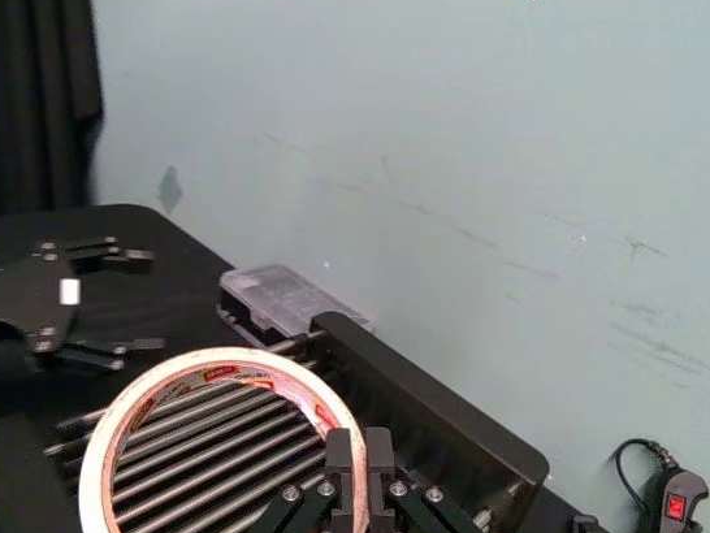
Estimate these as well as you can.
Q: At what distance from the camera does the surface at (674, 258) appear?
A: ~33.7 cm
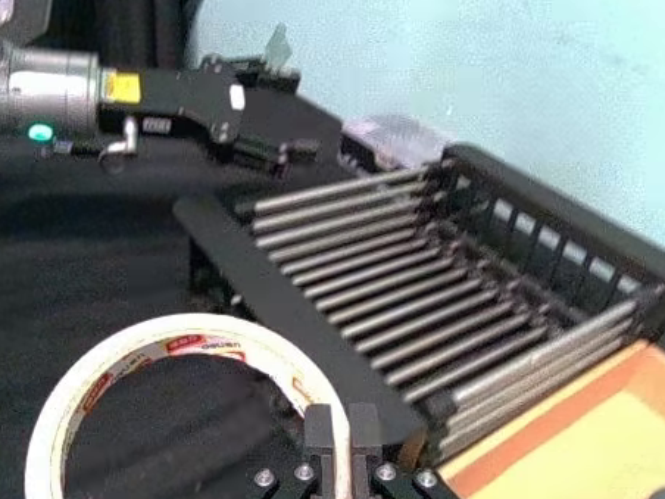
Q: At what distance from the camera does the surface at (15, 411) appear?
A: ~32.5 cm
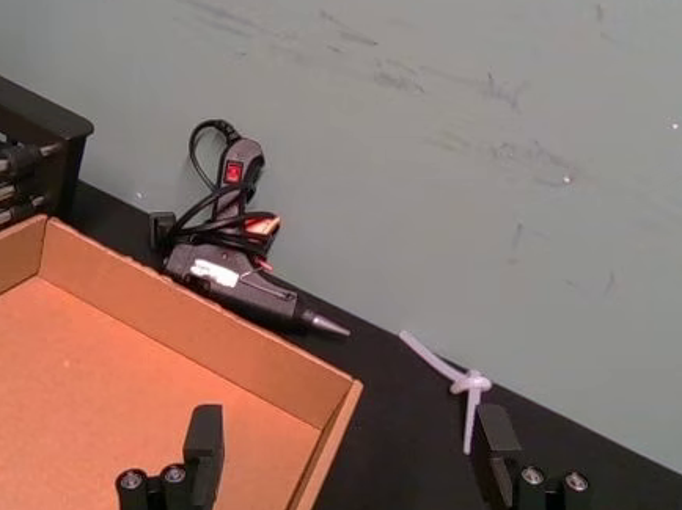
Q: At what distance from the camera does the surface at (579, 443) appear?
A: ~41.3 cm
